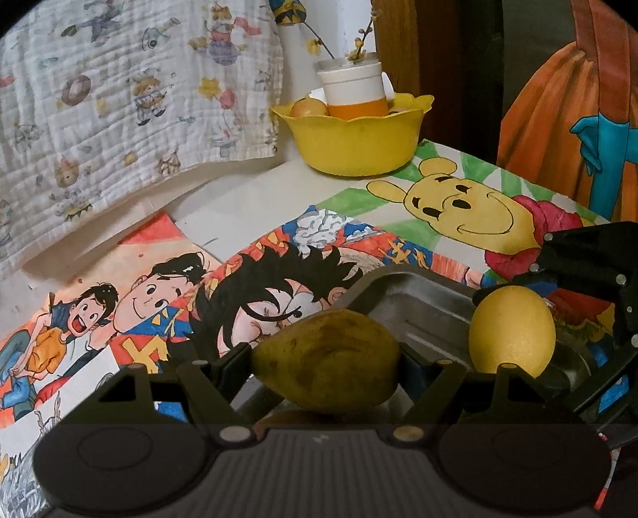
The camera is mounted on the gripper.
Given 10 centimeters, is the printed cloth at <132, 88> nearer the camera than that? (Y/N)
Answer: N.
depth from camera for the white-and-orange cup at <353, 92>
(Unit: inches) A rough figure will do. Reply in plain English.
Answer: The depth of the white-and-orange cup at <353, 92> is 12 inches.
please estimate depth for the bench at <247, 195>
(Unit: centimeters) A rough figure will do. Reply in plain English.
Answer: In camera coordinates, the bench at <247, 195> has a depth of 39 centimeters.
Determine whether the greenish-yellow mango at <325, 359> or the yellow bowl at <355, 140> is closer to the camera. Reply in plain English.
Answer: Between the greenish-yellow mango at <325, 359> and the yellow bowl at <355, 140>, the one closer to the camera is the greenish-yellow mango.
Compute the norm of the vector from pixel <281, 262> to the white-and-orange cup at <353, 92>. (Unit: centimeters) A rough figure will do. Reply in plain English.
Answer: A straight line from pixel <281, 262> to the white-and-orange cup at <353, 92> would be 23 centimeters long.
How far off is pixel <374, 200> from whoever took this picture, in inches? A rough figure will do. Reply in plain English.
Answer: From the viewpoint of this photo, pixel <374, 200> is 14 inches away.
